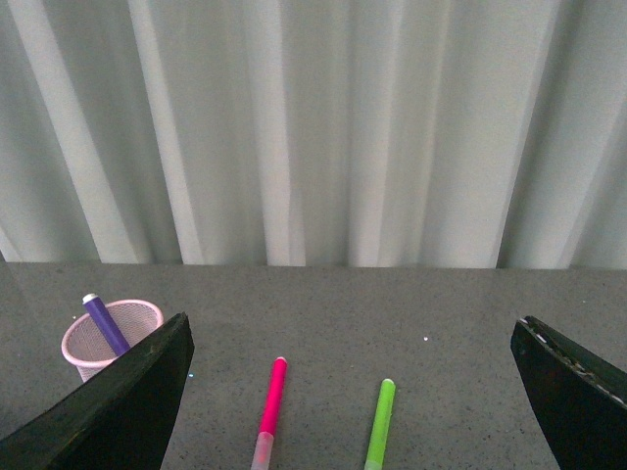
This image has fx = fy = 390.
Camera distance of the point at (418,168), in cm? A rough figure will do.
61 cm
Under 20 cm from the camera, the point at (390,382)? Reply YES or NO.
NO
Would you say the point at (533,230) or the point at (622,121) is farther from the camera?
the point at (533,230)
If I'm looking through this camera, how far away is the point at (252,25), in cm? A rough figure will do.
48 cm
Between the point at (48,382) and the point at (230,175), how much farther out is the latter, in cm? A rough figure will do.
18 cm
